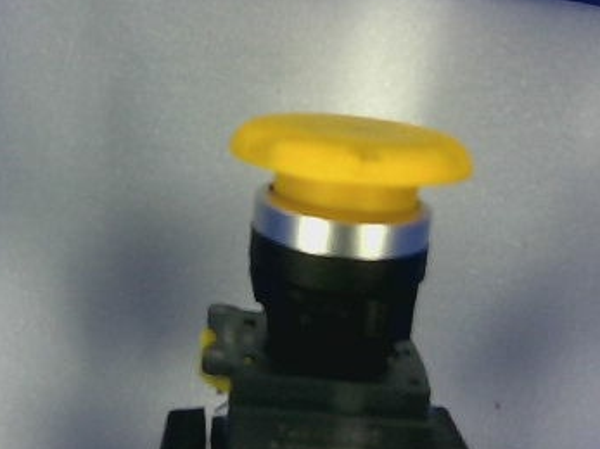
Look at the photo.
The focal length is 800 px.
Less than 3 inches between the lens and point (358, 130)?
no
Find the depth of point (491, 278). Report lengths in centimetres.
18.3 centimetres
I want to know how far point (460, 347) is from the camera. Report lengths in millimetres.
187 millimetres
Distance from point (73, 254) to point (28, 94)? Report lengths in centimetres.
3.7 centimetres
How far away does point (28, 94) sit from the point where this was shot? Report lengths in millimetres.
168 millimetres
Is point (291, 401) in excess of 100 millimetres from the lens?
yes
